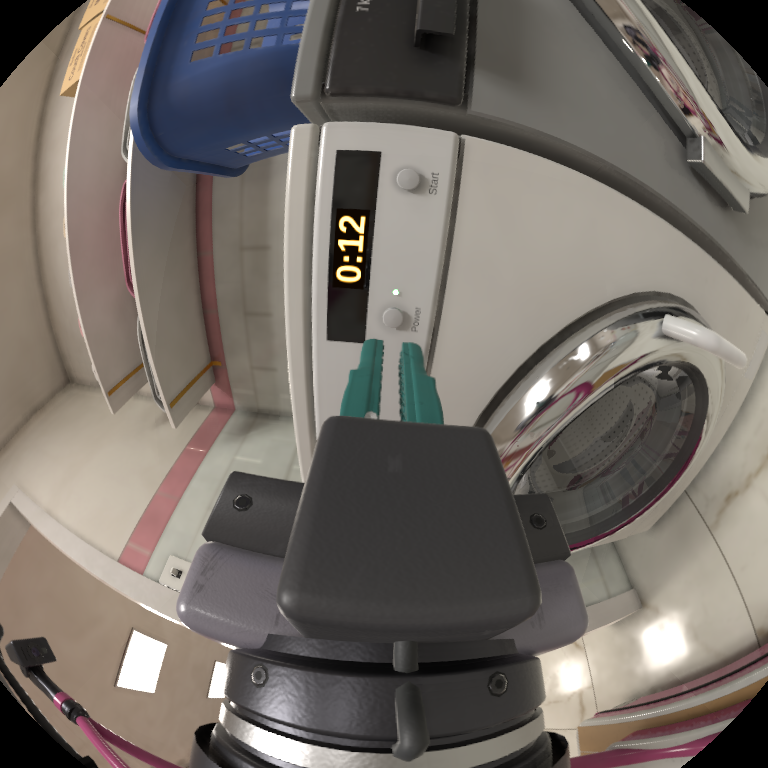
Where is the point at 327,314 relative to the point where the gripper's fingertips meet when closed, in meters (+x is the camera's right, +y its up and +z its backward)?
(-0.048, 0.037, -0.054)

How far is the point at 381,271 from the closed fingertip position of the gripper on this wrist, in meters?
0.075

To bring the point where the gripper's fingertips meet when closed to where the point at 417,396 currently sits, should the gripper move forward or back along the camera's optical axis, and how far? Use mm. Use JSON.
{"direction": "back", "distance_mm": 52}

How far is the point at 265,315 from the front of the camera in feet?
2.727

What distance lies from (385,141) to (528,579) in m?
0.228

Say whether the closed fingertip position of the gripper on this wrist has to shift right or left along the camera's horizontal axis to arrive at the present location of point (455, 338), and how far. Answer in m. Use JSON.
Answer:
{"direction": "right", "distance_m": 0.055}

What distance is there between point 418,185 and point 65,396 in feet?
6.132

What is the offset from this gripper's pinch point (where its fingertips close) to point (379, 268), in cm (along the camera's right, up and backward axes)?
(-0.8, 6.7, -3.5)

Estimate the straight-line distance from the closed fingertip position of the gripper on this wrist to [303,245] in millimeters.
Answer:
111

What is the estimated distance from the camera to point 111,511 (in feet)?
1.754

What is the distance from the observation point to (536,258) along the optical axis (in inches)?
7.68

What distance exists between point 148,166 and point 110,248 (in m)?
0.390

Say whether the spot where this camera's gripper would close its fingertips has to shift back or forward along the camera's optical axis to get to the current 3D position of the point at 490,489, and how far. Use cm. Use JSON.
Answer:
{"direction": "back", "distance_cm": 12.9}

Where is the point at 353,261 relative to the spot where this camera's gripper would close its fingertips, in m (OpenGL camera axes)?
(-0.026, 0.072, -0.031)

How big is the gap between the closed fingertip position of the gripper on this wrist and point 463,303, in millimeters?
90

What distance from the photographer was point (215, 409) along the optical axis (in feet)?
3.312

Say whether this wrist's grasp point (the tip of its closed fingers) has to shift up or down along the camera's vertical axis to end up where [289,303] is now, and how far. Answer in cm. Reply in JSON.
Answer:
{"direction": "up", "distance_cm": 4.7}

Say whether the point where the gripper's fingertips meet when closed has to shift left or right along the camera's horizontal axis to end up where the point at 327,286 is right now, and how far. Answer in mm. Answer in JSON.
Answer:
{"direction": "left", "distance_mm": 47}

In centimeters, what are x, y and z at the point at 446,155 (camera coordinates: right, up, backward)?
(4.3, 15.8, -15.6)

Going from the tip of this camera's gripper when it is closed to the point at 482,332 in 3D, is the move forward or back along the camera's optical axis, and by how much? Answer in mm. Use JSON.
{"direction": "forward", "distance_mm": 63}
